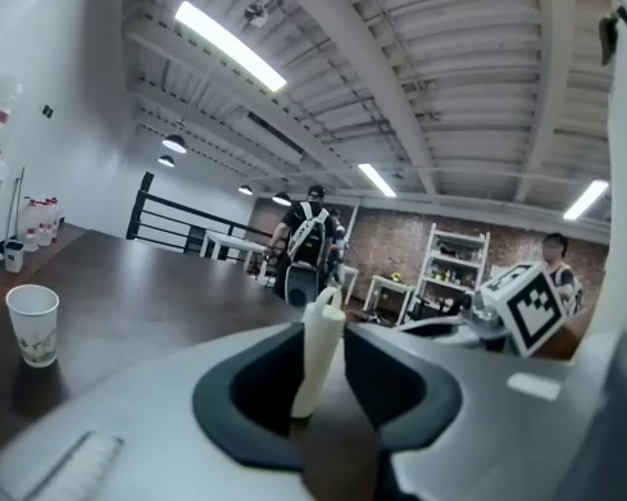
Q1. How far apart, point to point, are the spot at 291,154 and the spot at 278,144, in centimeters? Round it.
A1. Just about 37 centimeters.

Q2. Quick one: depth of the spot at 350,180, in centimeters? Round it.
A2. About 403 centimeters.

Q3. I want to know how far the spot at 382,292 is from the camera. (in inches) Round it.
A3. 149 inches, roughly.

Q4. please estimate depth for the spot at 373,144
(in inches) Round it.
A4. Its depth is about 109 inches.

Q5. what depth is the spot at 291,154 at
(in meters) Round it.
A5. About 3.49 meters from the camera.

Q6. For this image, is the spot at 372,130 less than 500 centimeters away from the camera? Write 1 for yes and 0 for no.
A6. 1

